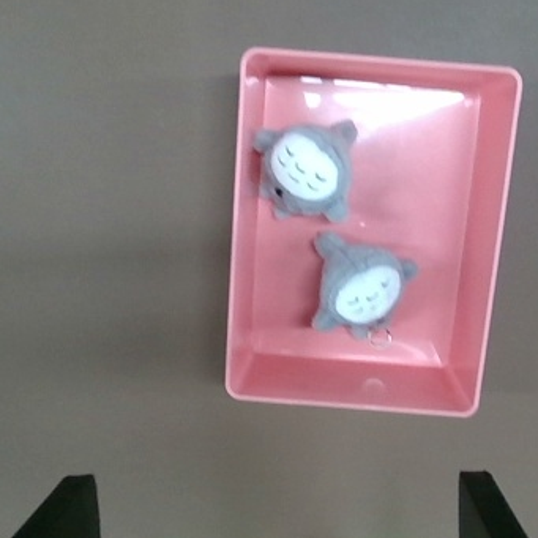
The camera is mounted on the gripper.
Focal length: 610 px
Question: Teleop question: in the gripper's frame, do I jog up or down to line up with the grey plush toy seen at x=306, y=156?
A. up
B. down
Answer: A

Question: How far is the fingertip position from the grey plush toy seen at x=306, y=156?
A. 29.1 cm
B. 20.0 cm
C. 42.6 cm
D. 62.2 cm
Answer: C

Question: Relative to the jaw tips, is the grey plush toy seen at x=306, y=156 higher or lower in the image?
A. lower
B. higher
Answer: B

